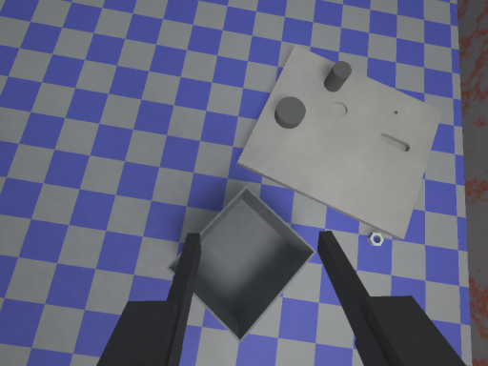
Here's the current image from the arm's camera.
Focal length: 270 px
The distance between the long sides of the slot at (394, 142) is 1 centimetre.
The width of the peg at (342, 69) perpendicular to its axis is 2 centimetres.
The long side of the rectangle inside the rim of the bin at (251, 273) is 9 centimetres.
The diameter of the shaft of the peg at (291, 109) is 3 centimetres.
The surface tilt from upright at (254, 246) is 90 degrees.
